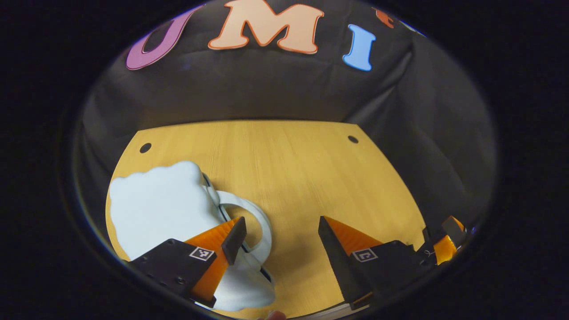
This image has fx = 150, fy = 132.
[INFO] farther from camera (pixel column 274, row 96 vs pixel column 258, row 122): Pixel column 258, row 122
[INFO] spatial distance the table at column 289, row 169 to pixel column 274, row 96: 11.9 inches
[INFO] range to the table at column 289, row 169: 16.4 inches
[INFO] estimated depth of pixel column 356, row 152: 21.7 inches
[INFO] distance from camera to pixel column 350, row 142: 23.4 inches
